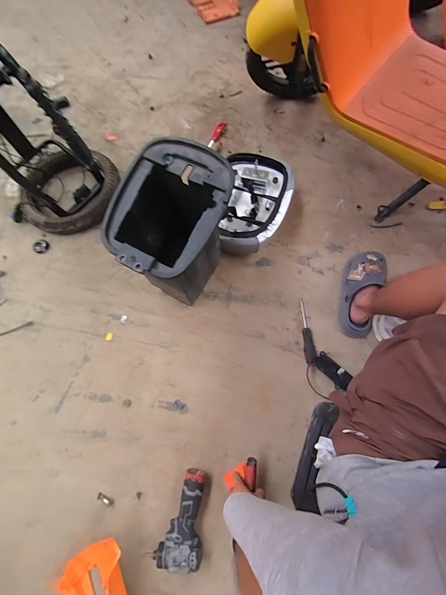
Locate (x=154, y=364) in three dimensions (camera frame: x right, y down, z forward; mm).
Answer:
(-206, 203, 788)

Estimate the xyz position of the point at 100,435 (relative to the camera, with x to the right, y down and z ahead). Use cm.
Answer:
(-34.5, 38.8, 73.3)

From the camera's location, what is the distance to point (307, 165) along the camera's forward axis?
38.50 inches

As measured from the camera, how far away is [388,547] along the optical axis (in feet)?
0.942

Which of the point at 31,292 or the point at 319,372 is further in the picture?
the point at 31,292

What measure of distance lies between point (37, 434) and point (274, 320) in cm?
75.9

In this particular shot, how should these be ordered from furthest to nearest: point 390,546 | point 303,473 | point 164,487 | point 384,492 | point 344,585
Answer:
1. point 164,487
2. point 303,473
3. point 384,492
4. point 390,546
5. point 344,585

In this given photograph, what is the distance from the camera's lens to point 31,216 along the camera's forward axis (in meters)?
0.911

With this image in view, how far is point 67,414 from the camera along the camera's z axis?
757mm

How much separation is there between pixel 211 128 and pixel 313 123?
42.1 cm

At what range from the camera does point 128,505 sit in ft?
2.210

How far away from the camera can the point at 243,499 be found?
31.0cm

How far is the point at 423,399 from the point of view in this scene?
350mm

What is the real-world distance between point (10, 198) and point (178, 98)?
80.9 centimetres

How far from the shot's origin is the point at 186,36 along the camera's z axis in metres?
1.292

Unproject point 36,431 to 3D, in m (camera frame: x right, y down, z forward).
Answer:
(-0.532, 0.381, 0.744)

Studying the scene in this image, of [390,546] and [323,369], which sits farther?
[323,369]

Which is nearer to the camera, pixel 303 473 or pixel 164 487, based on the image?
pixel 303 473

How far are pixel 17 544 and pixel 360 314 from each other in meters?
1.071

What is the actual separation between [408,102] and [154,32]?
4.350 ft

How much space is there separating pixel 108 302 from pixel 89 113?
2.912 feet

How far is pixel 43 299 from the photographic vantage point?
0.870 m

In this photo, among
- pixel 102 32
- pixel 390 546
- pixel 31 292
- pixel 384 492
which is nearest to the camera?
pixel 390 546
